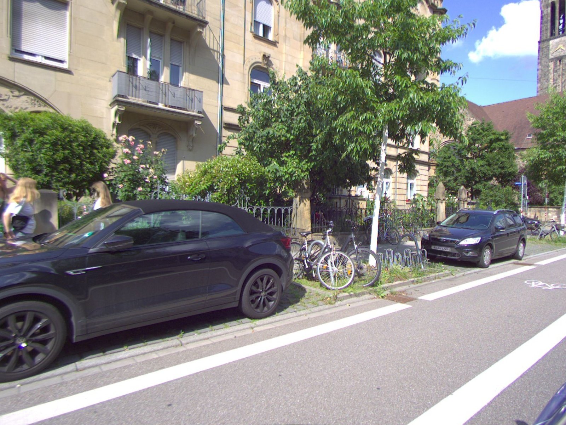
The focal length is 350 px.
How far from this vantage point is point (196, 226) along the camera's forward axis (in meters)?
5.62

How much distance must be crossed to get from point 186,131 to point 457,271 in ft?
37.0

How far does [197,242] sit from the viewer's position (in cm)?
417

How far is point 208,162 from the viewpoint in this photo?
1015 cm

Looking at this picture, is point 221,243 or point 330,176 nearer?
point 221,243

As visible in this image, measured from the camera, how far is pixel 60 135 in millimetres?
8479

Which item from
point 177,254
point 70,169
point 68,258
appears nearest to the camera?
point 68,258

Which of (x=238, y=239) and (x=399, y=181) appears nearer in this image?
(x=238, y=239)

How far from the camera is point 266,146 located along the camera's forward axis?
37.1ft

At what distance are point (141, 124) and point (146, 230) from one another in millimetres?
9690

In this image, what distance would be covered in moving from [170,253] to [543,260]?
11.6m

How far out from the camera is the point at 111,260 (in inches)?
140

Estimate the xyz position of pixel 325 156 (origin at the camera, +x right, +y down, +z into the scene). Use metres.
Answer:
(1.22, -1.53, 9.95)

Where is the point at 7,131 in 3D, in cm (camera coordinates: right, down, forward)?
(-661, -188, 866)

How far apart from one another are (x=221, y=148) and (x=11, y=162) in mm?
8163

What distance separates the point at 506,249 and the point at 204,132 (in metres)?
11.9

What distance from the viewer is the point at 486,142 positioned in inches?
1567

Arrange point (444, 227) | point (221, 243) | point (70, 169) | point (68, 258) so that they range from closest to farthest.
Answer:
1. point (68, 258)
2. point (221, 243)
3. point (70, 169)
4. point (444, 227)

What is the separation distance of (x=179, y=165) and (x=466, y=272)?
36.4 feet

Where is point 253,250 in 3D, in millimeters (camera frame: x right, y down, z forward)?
(-384, 477, 4617)

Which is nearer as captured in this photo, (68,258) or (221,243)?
(68,258)

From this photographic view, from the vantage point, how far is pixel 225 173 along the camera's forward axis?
9530 millimetres

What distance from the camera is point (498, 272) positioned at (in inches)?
340
